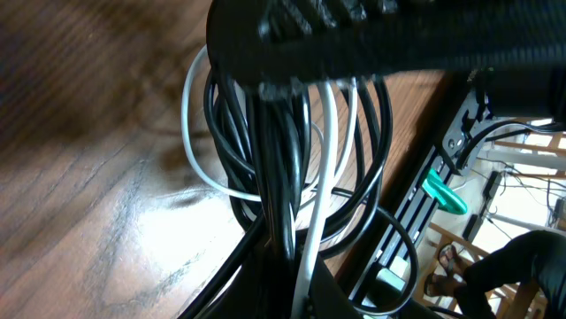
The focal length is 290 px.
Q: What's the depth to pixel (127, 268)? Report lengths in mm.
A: 176mm
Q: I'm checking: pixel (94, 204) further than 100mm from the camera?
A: yes
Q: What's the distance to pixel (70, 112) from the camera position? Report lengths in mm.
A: 149mm
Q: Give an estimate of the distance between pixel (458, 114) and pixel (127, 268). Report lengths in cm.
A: 31.5cm
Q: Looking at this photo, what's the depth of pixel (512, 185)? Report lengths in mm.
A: 2336mm
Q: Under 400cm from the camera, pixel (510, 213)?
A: yes
